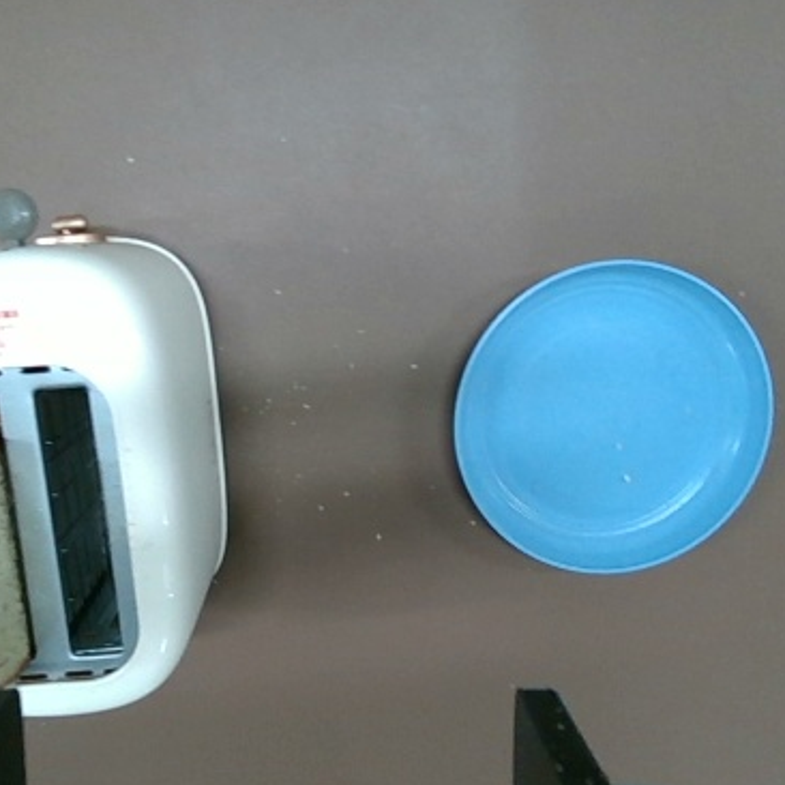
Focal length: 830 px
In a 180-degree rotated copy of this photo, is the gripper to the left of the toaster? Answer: yes
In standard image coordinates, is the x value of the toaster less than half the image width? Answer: yes
